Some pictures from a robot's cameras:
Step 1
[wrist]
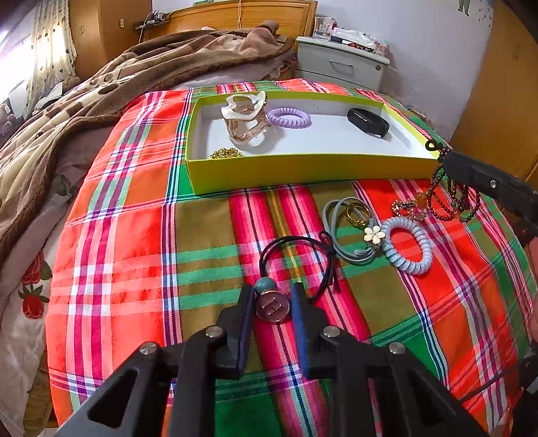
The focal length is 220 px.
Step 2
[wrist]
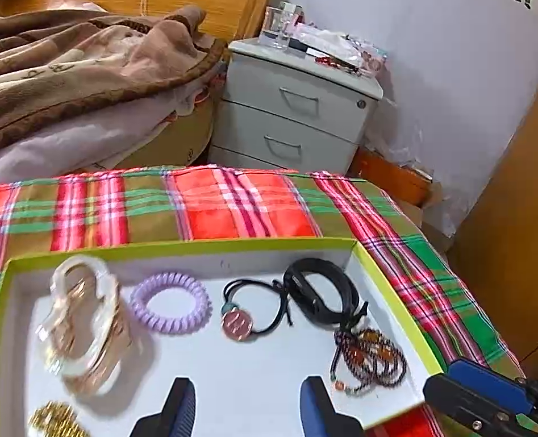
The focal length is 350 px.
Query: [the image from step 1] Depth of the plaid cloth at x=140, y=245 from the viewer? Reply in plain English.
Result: It's 5.3 inches away.
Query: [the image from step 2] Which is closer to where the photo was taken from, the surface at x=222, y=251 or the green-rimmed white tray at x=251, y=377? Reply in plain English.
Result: The green-rimmed white tray at x=251, y=377 sits closer.
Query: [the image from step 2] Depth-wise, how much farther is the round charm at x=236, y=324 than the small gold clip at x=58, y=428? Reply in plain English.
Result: Roughly 3.3 inches.
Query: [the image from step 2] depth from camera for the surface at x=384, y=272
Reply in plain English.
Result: It's about 13.2 inches away.
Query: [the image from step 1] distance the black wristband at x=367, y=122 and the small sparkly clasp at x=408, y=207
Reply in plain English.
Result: It's about 5.4 inches.
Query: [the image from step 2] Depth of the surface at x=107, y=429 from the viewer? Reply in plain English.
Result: I'd estimate 5.8 inches.
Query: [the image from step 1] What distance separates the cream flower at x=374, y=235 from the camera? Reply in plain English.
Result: Approximately 5.6 inches.
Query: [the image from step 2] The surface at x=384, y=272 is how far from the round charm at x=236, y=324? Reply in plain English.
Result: About 7.1 inches.
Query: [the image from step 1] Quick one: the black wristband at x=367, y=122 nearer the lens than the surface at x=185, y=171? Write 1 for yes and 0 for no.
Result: 0
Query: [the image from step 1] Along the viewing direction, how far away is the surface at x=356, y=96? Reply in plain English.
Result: It's roughly 14.1 inches from the lens.
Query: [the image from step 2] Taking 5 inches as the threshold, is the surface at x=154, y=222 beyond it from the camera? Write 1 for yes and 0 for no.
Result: 1
